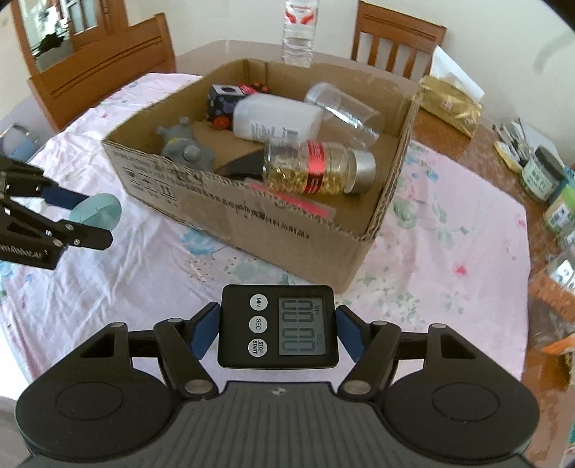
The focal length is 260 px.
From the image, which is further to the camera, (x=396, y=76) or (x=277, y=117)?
(x=396, y=76)

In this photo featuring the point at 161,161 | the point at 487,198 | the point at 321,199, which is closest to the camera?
the point at 161,161

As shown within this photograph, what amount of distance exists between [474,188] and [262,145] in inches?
11.31

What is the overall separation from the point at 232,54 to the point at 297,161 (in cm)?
53.0

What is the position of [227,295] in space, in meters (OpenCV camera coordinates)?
(-0.028, 0.027, 0.144)

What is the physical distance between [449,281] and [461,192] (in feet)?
0.47

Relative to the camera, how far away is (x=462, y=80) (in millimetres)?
299

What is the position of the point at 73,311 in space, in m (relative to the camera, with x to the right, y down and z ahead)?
(-0.190, 0.060, 0.189)

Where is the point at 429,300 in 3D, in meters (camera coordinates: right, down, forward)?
(0.132, 0.047, 0.205)

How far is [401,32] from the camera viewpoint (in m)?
0.75

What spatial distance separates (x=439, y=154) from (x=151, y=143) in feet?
1.24

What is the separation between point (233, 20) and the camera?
106.2 cm

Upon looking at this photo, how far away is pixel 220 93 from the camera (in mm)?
249

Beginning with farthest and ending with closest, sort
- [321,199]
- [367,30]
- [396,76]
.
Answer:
[367,30]
[396,76]
[321,199]

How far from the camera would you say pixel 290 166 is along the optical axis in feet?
0.65

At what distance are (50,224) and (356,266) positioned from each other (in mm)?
203

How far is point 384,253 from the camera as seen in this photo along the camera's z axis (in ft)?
0.75

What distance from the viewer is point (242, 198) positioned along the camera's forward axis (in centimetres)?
16.3

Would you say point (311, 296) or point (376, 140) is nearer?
point (311, 296)

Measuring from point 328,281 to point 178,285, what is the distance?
0.12 meters

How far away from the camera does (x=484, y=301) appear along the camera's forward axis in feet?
0.66

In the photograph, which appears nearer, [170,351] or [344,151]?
[170,351]

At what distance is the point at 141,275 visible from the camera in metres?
0.21
